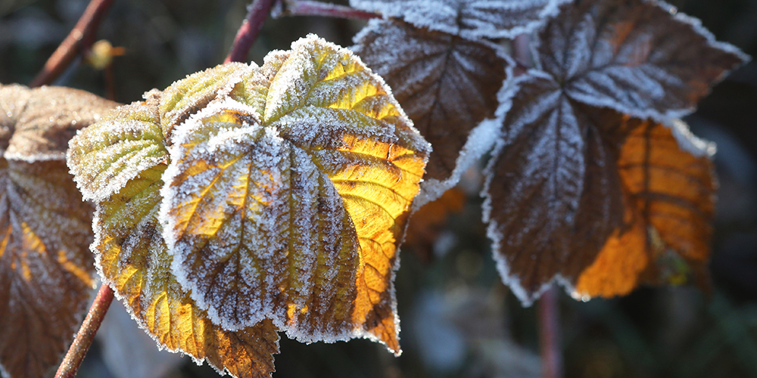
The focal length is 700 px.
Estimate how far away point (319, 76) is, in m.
0.15
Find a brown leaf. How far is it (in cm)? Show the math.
Position in the image: (548, 190)
Endpoints: (534, 298), (552, 81)
Size in the image = sqrt((552 - 534)^2 + (298 - 81)^2) = 218 px
Real size: about 6.0 cm
Depth = focal length * real size / size in the image = 700 * 6.0 / 218 = 19.3 cm
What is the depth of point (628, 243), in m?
0.21
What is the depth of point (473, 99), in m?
0.18
